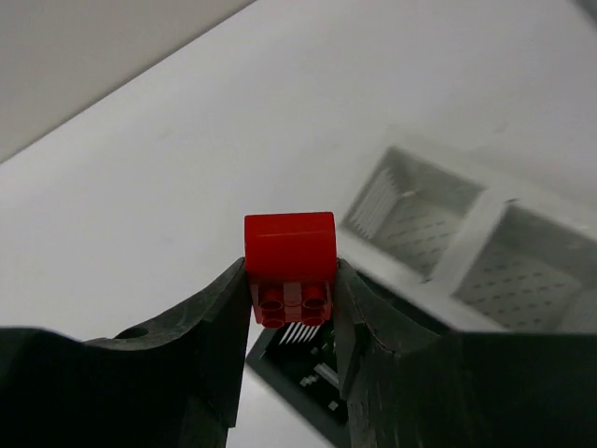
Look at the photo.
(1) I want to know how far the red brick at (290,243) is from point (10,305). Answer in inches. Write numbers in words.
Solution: Twenty-six inches
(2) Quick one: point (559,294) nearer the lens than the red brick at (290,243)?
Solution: No
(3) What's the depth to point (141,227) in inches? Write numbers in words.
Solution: Twenty-one inches
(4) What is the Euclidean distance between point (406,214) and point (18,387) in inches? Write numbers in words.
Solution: Fourteen inches
